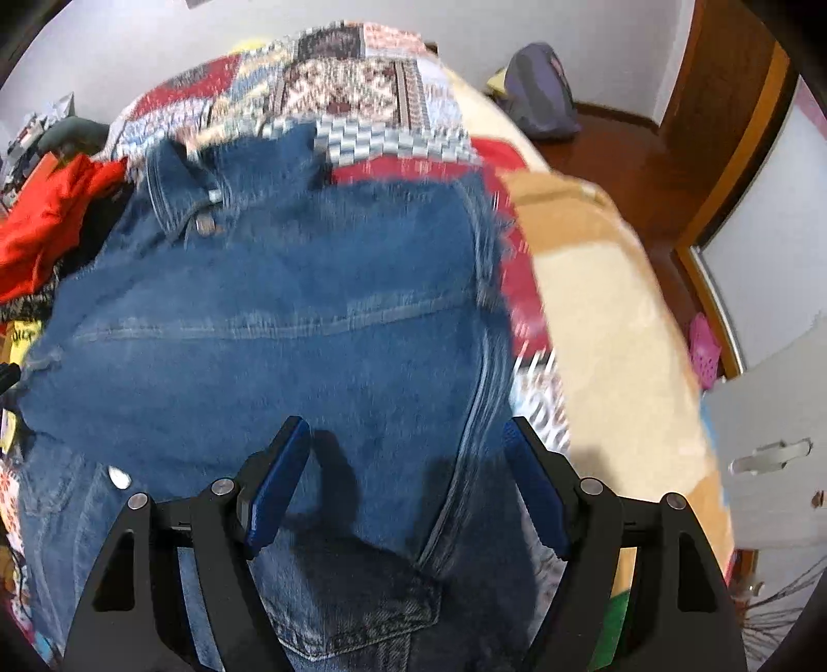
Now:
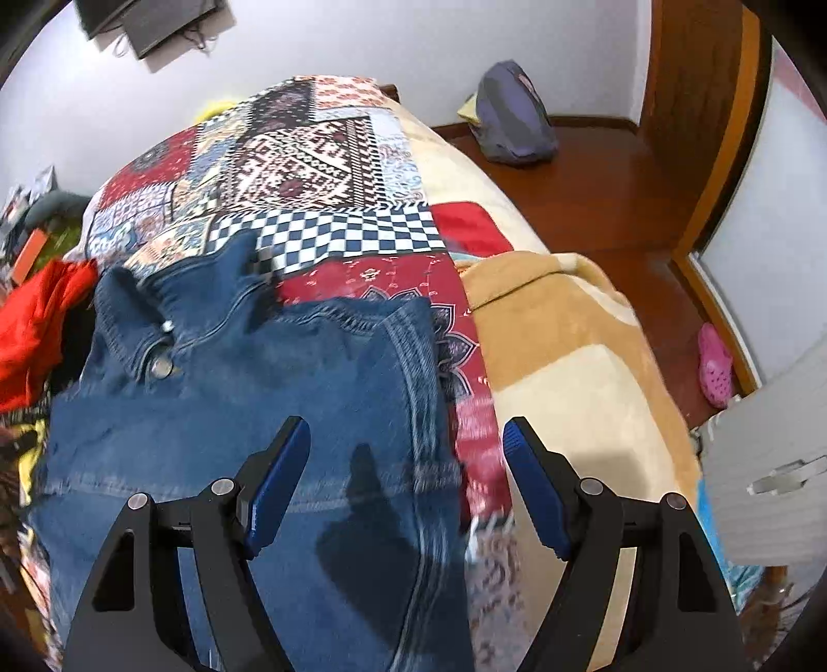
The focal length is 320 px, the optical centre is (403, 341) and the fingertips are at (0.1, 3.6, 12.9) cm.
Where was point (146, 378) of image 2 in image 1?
[186, 233]
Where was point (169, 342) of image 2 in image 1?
[216, 205]
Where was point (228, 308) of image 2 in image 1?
[283, 181]
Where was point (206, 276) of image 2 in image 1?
[264, 152]
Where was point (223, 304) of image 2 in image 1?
[278, 176]
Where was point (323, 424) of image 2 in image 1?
[380, 258]
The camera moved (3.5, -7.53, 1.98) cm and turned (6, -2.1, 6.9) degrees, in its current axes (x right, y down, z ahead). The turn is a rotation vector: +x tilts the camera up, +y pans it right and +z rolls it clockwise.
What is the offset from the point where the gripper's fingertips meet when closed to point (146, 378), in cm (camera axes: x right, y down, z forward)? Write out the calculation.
In image 1: (186, 233)
Lens distortion: too large to triangulate
Depth by eye ~ 20.5 cm
Right of the camera ~ -21.8 cm
Down from the camera ~ 3.1 cm
Offset = (right, down, depth) - fingertips = (-21.8, 3.1, 20.5) - (0.1, 3.6, 12.9) = (-21.9, -0.5, 7.6) cm
If I closed now, would that point be between the fingertips? no
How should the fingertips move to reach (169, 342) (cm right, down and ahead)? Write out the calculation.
In image 1: (216, 205)
Lens distortion: too large to triangulate
Depth by eye ~ 22.1 cm
Right of the camera ~ -20.1 cm
Down from the camera ~ 0.1 cm
Offset = (right, down, depth) - fingertips = (-20.1, 0.1, 22.1) - (0.1, 3.6, 12.9) = (-20.2, -3.5, 9.2) cm
If I closed now, would that point be between the fingertips? no
